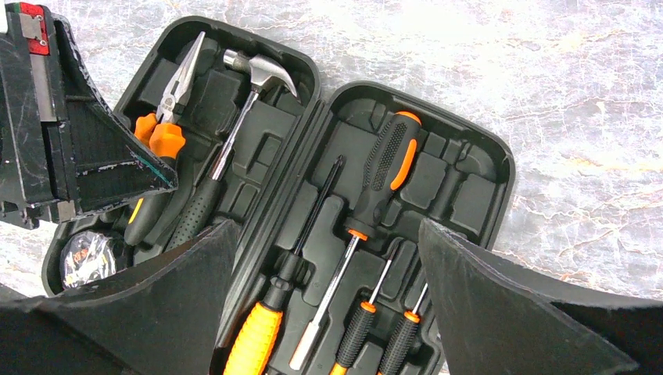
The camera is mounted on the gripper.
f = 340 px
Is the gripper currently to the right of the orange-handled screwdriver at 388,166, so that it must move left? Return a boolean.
False
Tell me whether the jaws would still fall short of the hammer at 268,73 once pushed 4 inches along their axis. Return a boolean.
True
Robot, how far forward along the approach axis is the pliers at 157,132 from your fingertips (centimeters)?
Around 10.3 centimeters
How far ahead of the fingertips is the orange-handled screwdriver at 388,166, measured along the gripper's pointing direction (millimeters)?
Around 80 millimeters
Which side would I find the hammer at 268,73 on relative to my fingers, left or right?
Left
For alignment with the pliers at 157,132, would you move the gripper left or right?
Left
